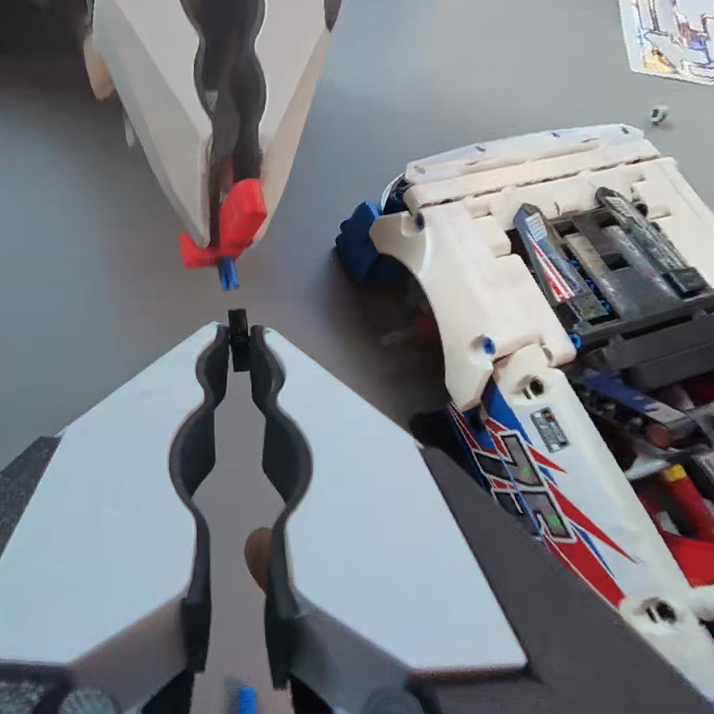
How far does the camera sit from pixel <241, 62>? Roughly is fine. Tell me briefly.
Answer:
From the lens, pixel <241, 62> is about 16 centimetres away.
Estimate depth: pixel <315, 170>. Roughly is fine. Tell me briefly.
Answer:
The distance from the camera to pixel <315, 170> is 26 centimetres.
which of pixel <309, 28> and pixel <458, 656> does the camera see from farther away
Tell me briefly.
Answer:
Of pixel <309, 28> and pixel <458, 656>, the more remote from the camera is pixel <309, 28>.
